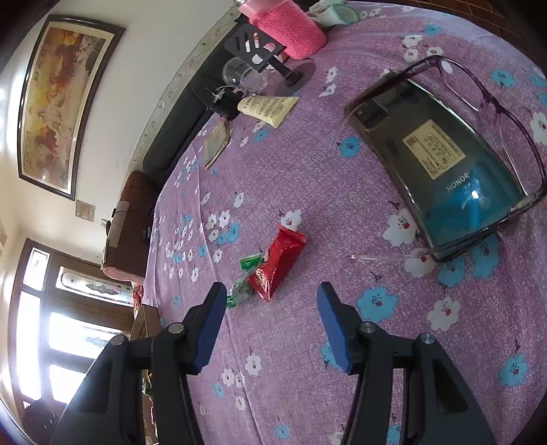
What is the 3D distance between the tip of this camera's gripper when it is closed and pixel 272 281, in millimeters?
41

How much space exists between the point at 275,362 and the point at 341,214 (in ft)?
0.445

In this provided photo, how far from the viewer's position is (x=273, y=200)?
216 millimetres

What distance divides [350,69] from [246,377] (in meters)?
0.350

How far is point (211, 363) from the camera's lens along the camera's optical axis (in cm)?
22.0

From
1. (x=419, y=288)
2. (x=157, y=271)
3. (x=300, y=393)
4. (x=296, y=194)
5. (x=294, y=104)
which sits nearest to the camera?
(x=419, y=288)

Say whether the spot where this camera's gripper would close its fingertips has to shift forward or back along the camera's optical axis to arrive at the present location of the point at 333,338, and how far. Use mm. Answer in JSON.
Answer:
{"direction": "back", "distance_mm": 46}

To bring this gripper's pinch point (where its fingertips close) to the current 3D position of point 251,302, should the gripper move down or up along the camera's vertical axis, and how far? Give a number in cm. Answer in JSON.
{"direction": "down", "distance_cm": 3.3}

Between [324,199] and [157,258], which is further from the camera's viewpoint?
[157,258]

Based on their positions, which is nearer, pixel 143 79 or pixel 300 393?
pixel 300 393

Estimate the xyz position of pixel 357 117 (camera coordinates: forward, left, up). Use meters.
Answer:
(0.152, -0.073, 0.099)

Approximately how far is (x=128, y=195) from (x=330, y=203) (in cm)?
179.3

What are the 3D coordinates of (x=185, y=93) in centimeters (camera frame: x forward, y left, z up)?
(110.3, 58.4, 92.6)

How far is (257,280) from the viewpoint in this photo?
184 mm

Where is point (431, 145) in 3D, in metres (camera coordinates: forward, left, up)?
(0.099, -0.104, 0.056)

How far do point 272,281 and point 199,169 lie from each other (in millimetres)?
366

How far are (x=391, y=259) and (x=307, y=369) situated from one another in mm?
101

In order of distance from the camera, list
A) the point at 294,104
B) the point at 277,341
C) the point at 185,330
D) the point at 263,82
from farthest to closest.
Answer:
1. the point at 263,82
2. the point at 294,104
3. the point at 277,341
4. the point at 185,330

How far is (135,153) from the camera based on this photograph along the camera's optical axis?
4.934 feet

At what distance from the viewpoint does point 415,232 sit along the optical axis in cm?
10.9

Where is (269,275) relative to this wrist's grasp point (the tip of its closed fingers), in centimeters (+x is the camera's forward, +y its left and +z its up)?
(4.3, 0.4, 0.0)

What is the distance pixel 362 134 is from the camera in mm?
150

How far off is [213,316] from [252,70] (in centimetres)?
41.0

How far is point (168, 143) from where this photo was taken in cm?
132.0

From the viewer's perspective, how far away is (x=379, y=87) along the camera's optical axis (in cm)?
13.4

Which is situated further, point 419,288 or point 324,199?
point 324,199

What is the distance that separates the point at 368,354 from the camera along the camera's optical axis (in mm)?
60
